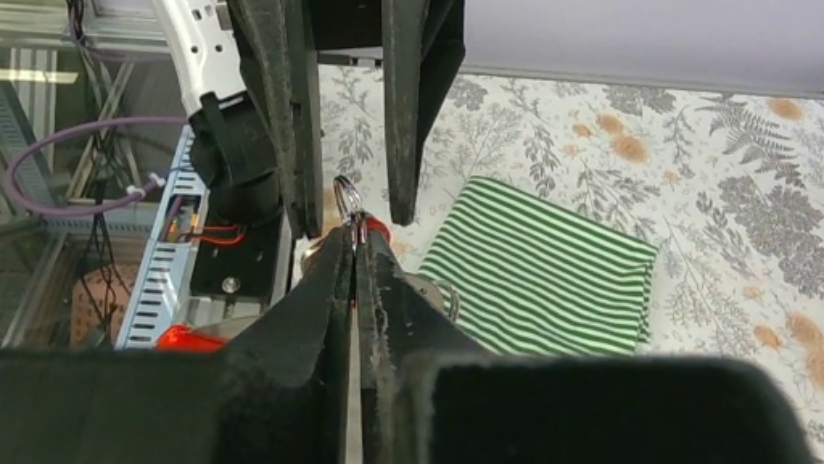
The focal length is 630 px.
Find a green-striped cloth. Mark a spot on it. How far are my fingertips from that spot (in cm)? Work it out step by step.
Where the fingertips would meet: pixel (358, 240), depth: about 14.9 cm
Green-striped cloth: pixel (551, 282), depth: about 55.8 cm
Ahead = object depth - fingertip depth = 55.8 - 14.9 = 40.9 cm
Right of the fingertips: about 16.9 cm
Down from the fingertips: about 8.9 cm
Distance = sqrt(ahead^2 + right^2 + down^2) = sqrt(40.9^2 + 16.9^2 + 8.9^2) = 45.1 cm
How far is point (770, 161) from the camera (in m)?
0.699
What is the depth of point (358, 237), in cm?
13.6
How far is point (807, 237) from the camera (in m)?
0.629
